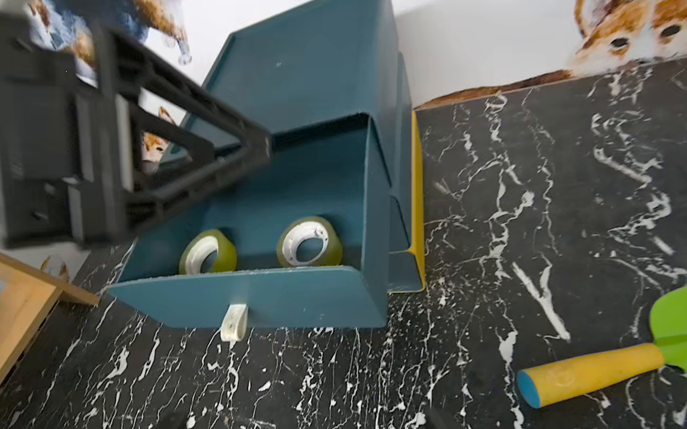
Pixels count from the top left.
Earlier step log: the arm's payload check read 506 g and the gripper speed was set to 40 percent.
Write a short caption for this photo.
Robot gripper beside an open teal drawer

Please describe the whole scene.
A teal storage unit with an open drawer sits on a black surface with white marble-like veins, and two rolls of tape are in the drawer. A black gripper reaches in from the left, and a tool with a yellow handle and a green end lies on the right. Behind them is a white backdrop with pictures of brown and white animals.

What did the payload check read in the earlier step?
506 g

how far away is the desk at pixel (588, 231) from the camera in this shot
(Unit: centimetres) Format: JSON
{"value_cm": 38.2}

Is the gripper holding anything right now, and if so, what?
Nothing, as far as can be seen

